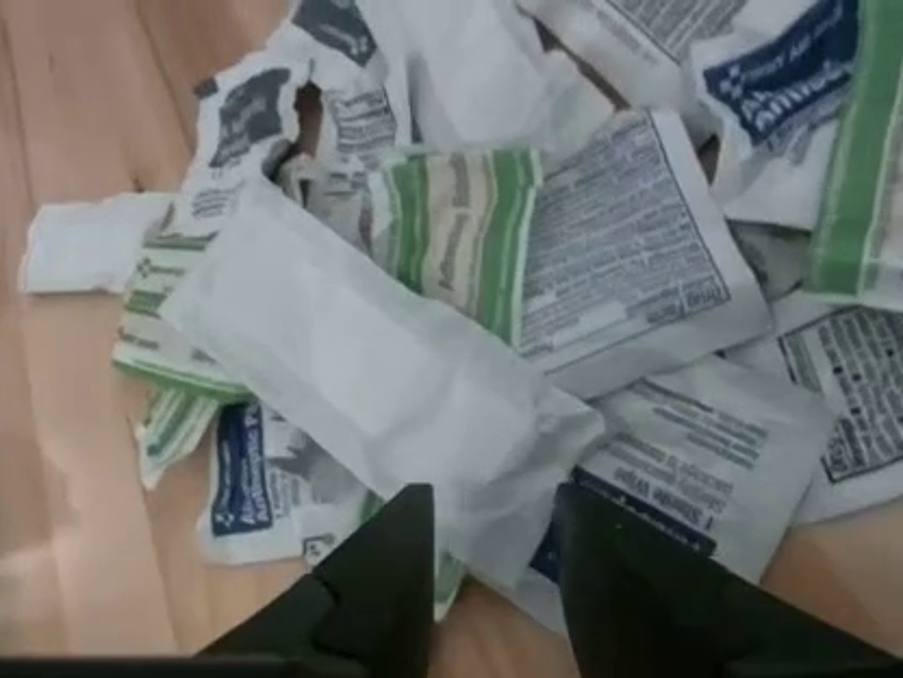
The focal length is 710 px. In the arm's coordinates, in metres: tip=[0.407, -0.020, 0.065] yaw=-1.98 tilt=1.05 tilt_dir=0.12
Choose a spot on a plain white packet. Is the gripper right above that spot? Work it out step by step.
Plain white packet: at (385, 381)
Going straight down, the gripper lands at: (499, 520)
Gap right in the picture: about -0.014 m
Gap up in the picture: about 0.025 m
Picture right, in the arm's axes = (cos(yaw), sin(yaw)) = (cos(-1.98), sin(-1.98)) = (-0.398, -0.917)
Picture up, in the arm's axes = (-sin(yaw), cos(yaw)) = (0.917, -0.398)
Move = gap right * picture right + gap up * picture up = -0.014 * (-0.398, -0.917) + 0.025 * (0.917, -0.398) = (0.028, 0.003) m
New position = tip + move = (0.407, -0.020) + (0.028, 0.003) = (0.435, -0.017) m
Distance to move = sqrt(0.028^2 + 0.003^2) = 0.028 m
Lined up (within 0.02 m)? 0.028 >= 0.02, so no
